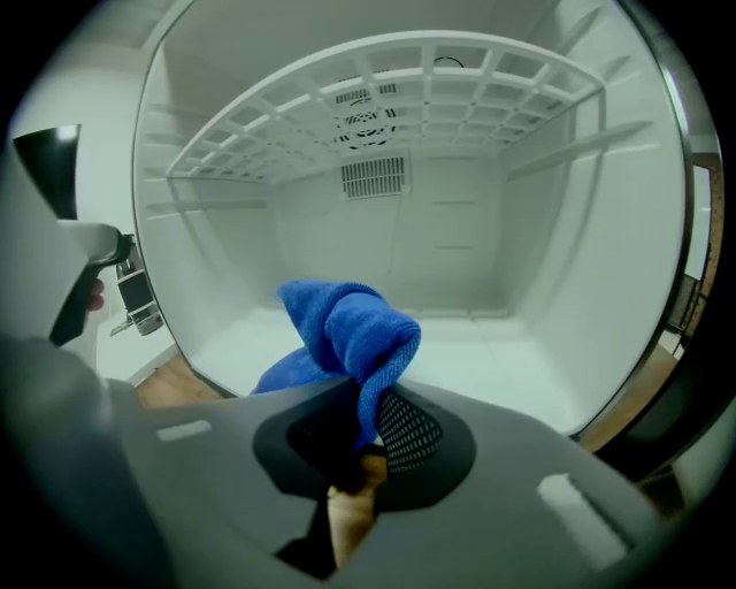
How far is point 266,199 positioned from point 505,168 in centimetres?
35.0

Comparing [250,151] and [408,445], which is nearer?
[408,445]

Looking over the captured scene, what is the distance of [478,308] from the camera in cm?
20.3

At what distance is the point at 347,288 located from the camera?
109 millimetres

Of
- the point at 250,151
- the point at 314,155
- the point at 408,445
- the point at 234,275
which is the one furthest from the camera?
the point at 234,275

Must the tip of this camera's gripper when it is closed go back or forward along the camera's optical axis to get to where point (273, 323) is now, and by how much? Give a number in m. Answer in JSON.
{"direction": "forward", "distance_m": 0.109}

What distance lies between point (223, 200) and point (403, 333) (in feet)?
0.877

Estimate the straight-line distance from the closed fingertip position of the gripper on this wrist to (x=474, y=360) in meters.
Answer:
0.101

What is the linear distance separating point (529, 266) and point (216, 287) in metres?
0.360

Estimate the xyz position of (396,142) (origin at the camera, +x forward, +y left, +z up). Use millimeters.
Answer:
(156, -27, 163)

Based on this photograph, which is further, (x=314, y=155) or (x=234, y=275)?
(x=234, y=275)

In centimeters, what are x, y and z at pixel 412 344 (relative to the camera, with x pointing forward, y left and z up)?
(9.6, -2.4, -3.1)

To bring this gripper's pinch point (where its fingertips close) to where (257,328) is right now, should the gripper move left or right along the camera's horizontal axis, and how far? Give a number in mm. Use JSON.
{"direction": "left", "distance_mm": 146}

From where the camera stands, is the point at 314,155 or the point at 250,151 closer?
the point at 250,151

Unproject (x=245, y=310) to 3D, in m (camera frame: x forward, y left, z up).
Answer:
(0.223, 0.185, -0.029)

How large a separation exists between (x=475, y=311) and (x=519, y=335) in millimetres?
62

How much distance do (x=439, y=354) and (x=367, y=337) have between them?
0.303 feet

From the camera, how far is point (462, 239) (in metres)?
0.220

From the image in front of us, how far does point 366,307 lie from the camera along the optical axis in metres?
0.098

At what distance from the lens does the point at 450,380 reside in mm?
121

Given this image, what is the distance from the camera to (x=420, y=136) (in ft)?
0.469

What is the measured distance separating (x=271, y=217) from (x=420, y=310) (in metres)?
0.279

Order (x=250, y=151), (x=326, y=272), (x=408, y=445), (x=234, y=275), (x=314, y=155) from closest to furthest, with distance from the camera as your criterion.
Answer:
(x=408, y=445) < (x=250, y=151) < (x=314, y=155) < (x=234, y=275) < (x=326, y=272)

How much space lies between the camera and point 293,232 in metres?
0.274

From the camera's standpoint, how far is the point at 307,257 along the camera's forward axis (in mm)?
285

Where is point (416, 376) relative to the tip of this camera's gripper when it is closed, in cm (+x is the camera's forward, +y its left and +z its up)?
(2.2, -4.3, -1.6)

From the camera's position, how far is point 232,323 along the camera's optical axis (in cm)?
20.1
